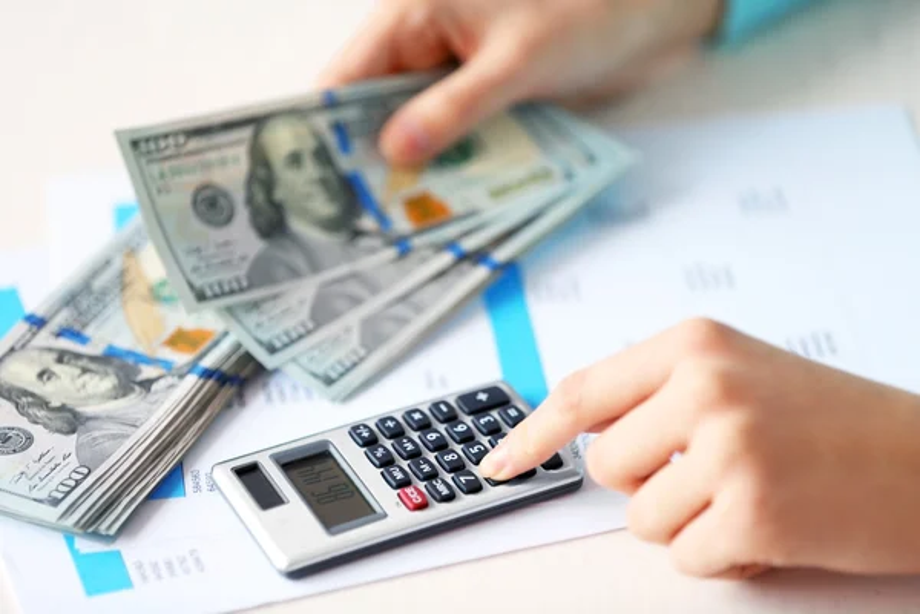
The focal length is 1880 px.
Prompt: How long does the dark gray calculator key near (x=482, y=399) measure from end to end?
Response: 1.5 cm

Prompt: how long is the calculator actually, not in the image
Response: 10.0 cm

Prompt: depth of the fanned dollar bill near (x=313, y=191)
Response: 66.1 cm

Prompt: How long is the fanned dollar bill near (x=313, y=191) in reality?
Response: 14.5 cm

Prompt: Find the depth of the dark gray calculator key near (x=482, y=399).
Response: 57.7 cm

